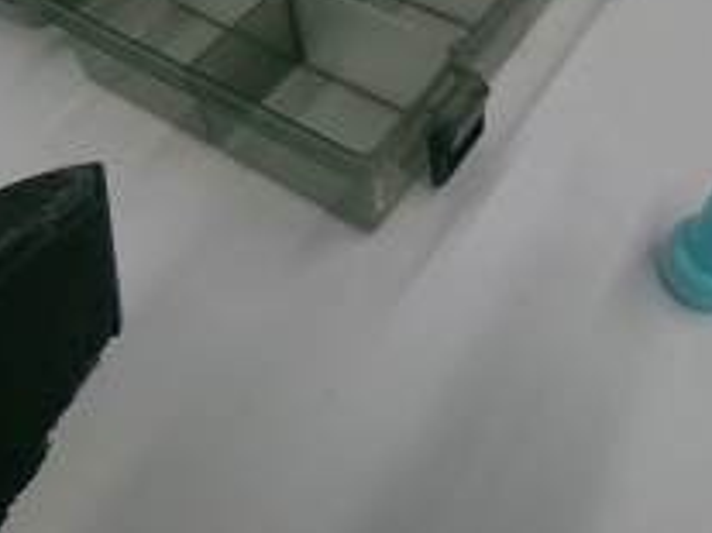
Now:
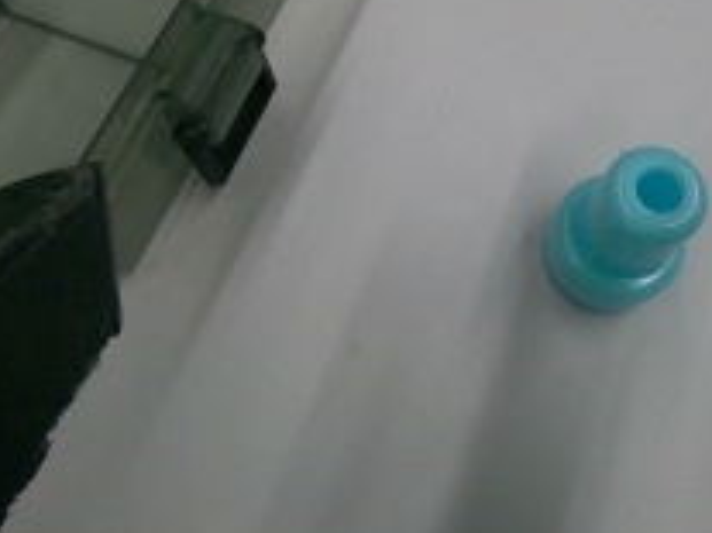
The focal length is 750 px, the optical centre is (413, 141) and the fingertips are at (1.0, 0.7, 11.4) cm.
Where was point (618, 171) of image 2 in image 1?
out of view
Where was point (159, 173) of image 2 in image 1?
[400, 171]
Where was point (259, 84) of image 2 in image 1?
[477, 125]
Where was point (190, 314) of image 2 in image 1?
[410, 267]
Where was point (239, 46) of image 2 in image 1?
[475, 94]
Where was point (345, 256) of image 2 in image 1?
[520, 246]
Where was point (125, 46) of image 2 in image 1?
[387, 95]
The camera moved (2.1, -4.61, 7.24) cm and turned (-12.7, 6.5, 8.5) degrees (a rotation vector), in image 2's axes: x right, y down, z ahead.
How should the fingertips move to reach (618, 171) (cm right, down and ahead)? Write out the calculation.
Same point in image 1: out of view, so can't triangulate
Estimated depth ~ 12.7 cm
Right of the camera = (x - centre x) * depth / focal length = (618 - 413) * 12.7 / 750 = 3.5 cm
Down from the camera = (y - centre y) * depth / focal length = (171 - 141) * 12.7 / 750 = 0.5 cm
Offset = (right, down, depth) - fingertips = (3.5, 0.5, 12.7) - (1.0, 0.7, 11.4) = (2.5, -0.2, 1.3) cm
Between the fingers? maybe
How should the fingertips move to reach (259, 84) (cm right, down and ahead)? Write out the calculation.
Same point in image 1: (477, 125)
Lens distortion: small
Corrected for the turn = (477, 125) rotated by (12.7, -6.5, -8.5) degrees = (377, -47)
Parallax in y = -47 - 84 = -131 px
Pixels from centre = -47 - 141 = -188 px
Depth = (focal length * move down - pixels from centre * move ahead) / parallax = (750 * (-4.61) - (-188) * 7.24) / (-131) = (-3457.5 - (-1361.12)) / (-131) = -2096.38 / (-131) = 16.0 cm
Right of the camera = (x - centre x) * depth / focal length = (259 - 413) * 16.0 / 750 = -3.3 cm
Down from the camera = (y - centre y) * depth / focal length = (84 - 141) * 16.0 / 750 = -1.2 cm
Offset = (right, down, depth) - fingertips = (-3.3, -1.2, 16.0) - (1.0, 0.7, 11.4) = (-4.3, -1.9, 4.6) cm
Between the fingers? no
